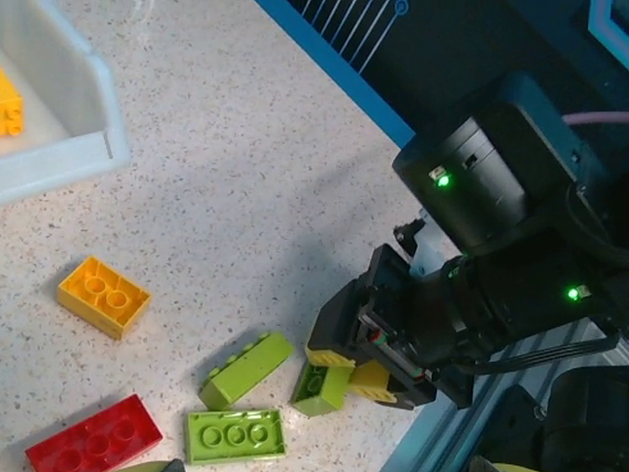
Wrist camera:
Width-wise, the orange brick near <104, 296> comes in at 2.0 inches.
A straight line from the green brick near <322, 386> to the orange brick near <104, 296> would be 6.1 inches long.
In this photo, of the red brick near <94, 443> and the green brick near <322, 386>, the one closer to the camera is the red brick.
